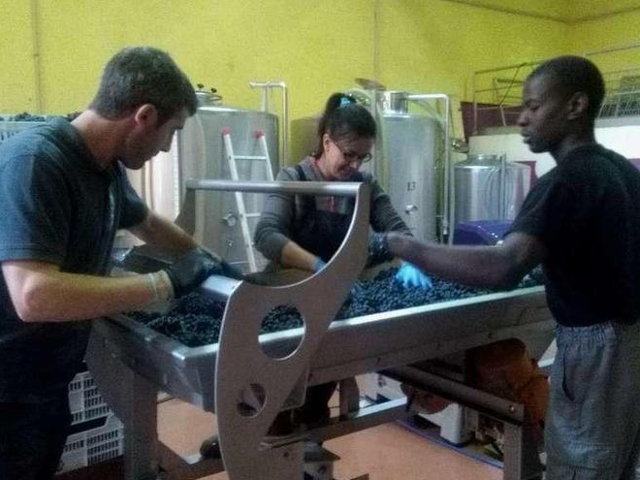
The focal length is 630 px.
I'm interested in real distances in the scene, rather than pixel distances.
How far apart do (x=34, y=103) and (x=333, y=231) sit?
8.26ft

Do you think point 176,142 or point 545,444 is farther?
point 176,142

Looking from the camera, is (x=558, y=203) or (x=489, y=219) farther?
(x=489, y=219)

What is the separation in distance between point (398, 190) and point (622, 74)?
9.39ft

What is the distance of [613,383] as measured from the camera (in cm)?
147

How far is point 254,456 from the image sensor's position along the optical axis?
1.22m

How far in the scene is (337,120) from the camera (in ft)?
6.40

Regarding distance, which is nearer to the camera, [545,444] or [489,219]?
[545,444]

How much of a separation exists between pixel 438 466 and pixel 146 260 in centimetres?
176

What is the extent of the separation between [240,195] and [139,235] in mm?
2105

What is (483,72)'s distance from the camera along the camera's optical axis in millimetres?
6077

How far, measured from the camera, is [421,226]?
16.0ft

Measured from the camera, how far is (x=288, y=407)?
1266 millimetres

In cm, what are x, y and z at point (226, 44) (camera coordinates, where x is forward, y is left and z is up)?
(439, 65, 135)

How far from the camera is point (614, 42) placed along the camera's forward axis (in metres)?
6.31

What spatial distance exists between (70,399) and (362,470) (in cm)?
133

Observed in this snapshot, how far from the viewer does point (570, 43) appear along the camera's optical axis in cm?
675

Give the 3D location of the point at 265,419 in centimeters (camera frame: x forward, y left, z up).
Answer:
(120, 10, -34)

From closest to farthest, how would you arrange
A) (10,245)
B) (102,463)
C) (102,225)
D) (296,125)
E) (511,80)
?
(10,245) → (102,225) → (102,463) → (296,125) → (511,80)

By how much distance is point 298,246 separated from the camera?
186 centimetres

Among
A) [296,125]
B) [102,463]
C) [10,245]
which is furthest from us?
[296,125]

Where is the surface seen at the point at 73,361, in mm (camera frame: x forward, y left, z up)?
(1374, 534, -262)

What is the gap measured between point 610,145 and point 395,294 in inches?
155
